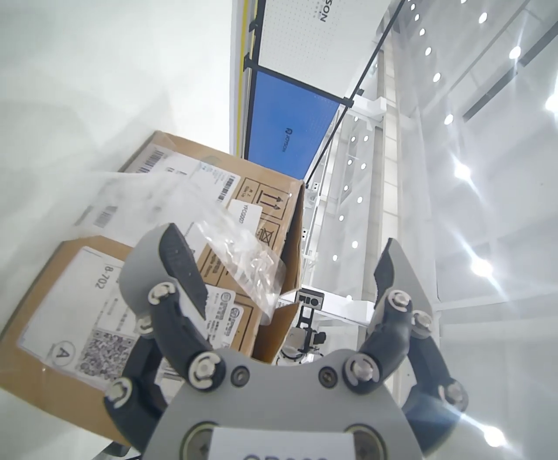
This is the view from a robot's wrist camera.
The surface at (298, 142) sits 2.69 m from the camera.
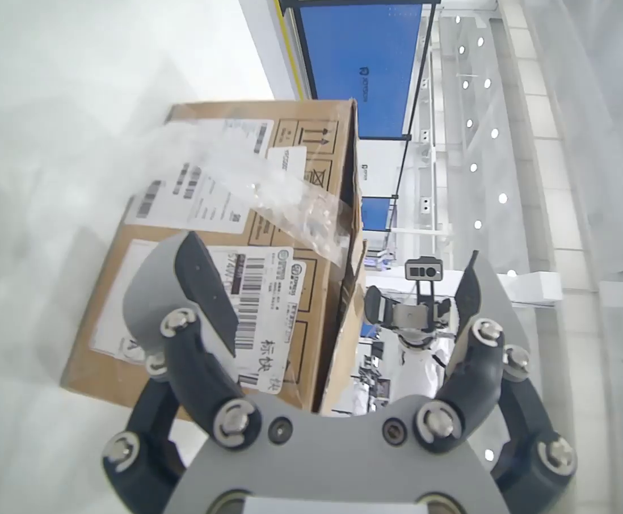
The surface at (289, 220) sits 0.18 m from the camera.
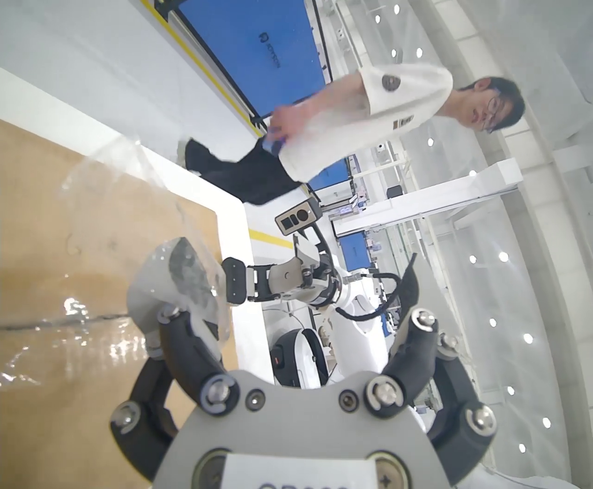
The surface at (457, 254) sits 6.41 m from the camera.
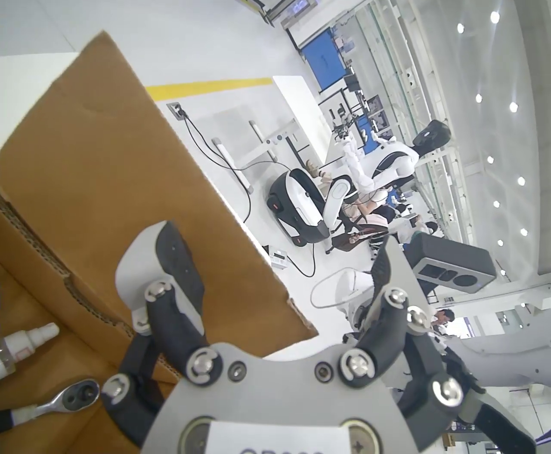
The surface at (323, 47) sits 4.99 m from the camera.
